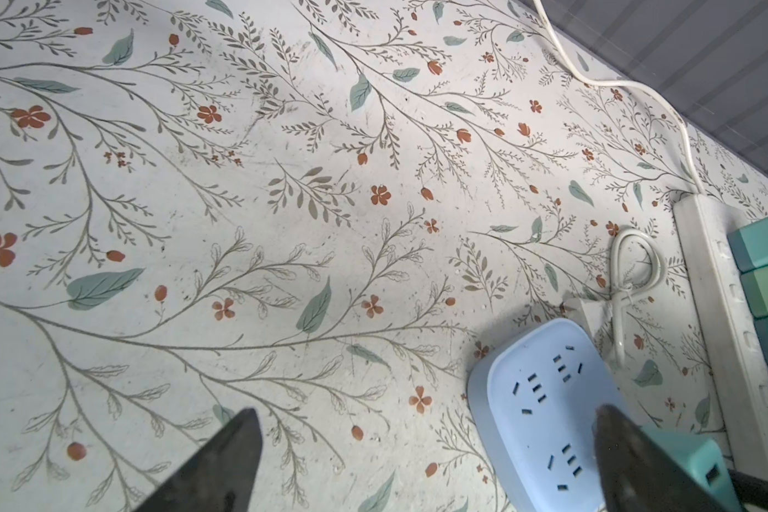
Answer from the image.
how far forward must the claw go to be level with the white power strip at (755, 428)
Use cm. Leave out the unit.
13.1
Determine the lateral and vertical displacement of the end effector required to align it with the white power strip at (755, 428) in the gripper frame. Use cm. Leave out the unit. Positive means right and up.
[26.6, -18.9]
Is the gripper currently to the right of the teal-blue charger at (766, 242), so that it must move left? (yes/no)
No
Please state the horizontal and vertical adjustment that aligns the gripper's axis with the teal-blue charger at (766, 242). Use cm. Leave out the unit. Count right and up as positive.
[32.2, -8.9]
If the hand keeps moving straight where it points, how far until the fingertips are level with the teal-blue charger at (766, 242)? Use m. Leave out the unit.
0.236
